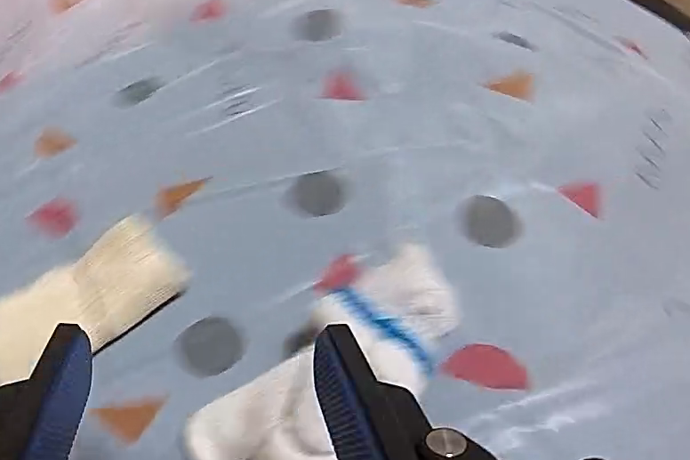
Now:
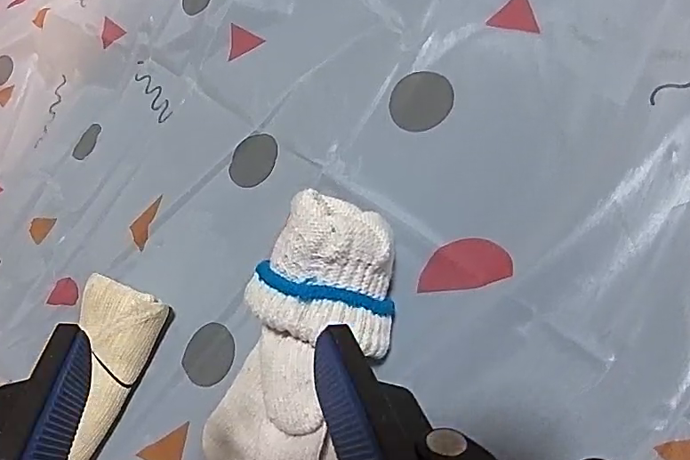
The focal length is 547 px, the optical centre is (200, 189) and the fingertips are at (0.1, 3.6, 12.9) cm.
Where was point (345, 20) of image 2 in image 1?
[445, 123]
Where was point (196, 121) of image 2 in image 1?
[271, 131]
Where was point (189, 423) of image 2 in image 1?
[165, 401]
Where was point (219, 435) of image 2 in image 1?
[208, 428]
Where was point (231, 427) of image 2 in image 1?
[229, 422]
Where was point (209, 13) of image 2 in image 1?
[317, 47]
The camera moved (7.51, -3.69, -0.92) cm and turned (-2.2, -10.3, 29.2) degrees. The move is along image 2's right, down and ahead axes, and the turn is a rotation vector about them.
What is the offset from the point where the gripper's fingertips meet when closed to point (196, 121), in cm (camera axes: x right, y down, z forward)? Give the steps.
Same point in image 1: (271, 131)
Lens distortion: small
With the camera's turn undone = (271, 131) rotated by (2.2, 10.3, -29.2) degrees = (326, 54)
Disparity in x = 326 - 196 = 130 px
Pixels from centre = 326 - 200 = 126 px
Depth = (focal length * move right - pixels from centre * move ahead) / disparity = (547 * 7.51 - 126 * (-0.92)) / 130 = (4107.97 - (-115.92)) / 130 = 4223.89 / 130 = 32.5 cm
Right of the camera = (x - centre x) * depth / focal length = (196 - 200) * 32.5 / 547 = -0.2 cm
Down from the camera = (y - centre y) * depth / focal length = (121 - 189) * 32.5 / 547 = -4.0 cm
Offset = (right, down, depth) - fingertips = (-0.2, -4.0, 32.5) - (0.1, 3.6, 12.9) = (-0.3, -7.6, 19.6) cm
Between the fingers? no
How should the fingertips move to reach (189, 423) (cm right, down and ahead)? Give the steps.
Same point in image 1: (165, 401)
Lens distortion: noticeable, but triangulation still works here
With the camera's turn undone = (165, 401) rotated by (2.2, 10.3, -29.2) degrees = (363, 348)
Disparity in x = 363 - 189 = 174 px
Pixels from centre = 363 - 200 = 163 px
Depth = (focal length * move right - pixels from centre * move ahead) / disparity = (547 * 7.51 - 163 * (-0.92)) / 174 = (4107.97 - (-149.96)) / 174 = 4257.93 / 174 = 24.5 cm
Right of the camera ≈ -0.5 cm
Down from the camera ≈ 11.2 cm
Offset = (right, down, depth) - fingertips = (-0.5, 11.2, 24.5) - (0.1, 3.6, 12.9) = (-0.6, 7.6, 11.6) cm
Between the fingers? no
